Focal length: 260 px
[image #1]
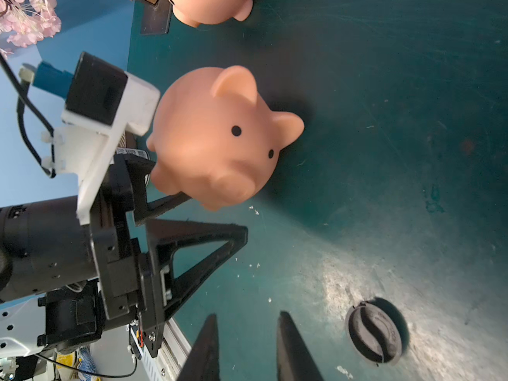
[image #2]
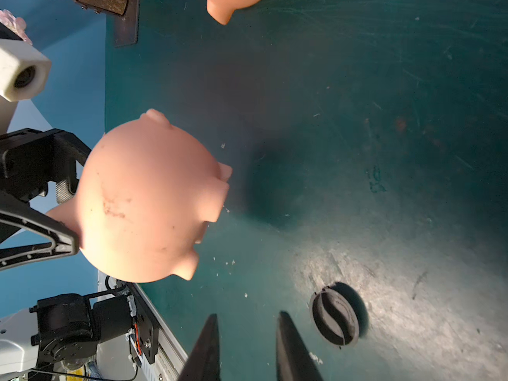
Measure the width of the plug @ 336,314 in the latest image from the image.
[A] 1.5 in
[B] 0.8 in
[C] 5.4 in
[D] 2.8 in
[A]
